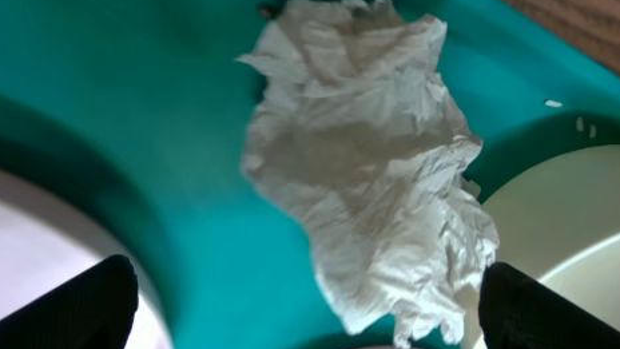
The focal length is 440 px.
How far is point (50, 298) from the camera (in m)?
0.071
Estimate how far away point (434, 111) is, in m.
0.112
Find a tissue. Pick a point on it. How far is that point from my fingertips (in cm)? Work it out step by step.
Where the fingertips would meet: pixel (305, 279), depth ≈ 9.5 cm
Tissue: pixel (364, 146), depth ≈ 11.1 cm
Ahead = object depth - fingertip depth = 11.1 - 9.5 = 1.6 cm
Right of the fingertips ≈ 1.5 cm
Down from the fingertips ≈ -2.8 cm
Distance = √(ahead² + right² + down²) = √(1.6² + 1.5² + (-2.8)²) = 3.6 cm
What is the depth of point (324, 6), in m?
0.110
